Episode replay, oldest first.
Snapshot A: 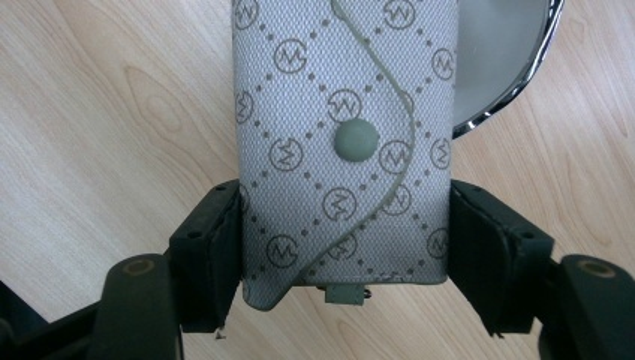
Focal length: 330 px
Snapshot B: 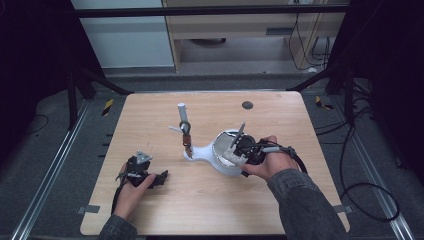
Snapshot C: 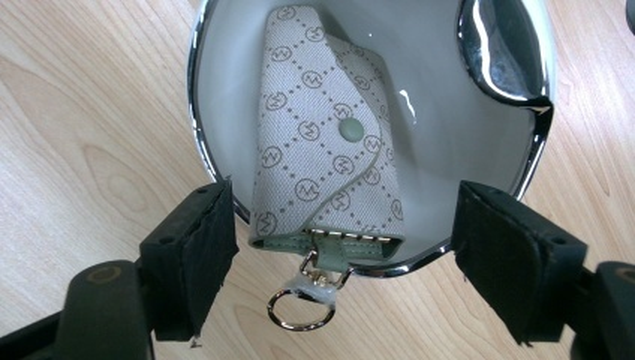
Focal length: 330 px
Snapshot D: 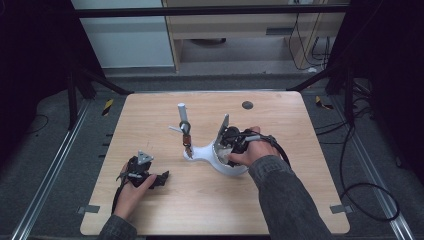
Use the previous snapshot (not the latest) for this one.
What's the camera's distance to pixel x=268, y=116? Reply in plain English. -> Approximately 5 inches.
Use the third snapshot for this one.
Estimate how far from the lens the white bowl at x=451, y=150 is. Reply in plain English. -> Its depth is about 6 inches.
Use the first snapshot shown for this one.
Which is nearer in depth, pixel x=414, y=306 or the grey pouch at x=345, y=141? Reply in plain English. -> That's the grey pouch at x=345, y=141.
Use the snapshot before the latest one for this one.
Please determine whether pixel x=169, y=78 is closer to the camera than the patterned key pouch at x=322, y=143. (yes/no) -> No.
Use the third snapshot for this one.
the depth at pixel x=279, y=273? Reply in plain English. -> Somewhere near 8 inches.
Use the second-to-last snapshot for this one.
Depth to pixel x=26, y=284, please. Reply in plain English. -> Approximately 7 inches.
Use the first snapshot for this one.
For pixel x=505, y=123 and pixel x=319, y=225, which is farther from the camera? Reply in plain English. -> Pixel x=505, y=123 is more distant.
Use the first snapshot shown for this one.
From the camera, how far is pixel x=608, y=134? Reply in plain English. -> 11 inches.
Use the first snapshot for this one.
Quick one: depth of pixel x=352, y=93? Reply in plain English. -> 3 inches from the camera.
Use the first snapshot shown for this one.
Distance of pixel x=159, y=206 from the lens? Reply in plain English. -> 8 inches from the camera.
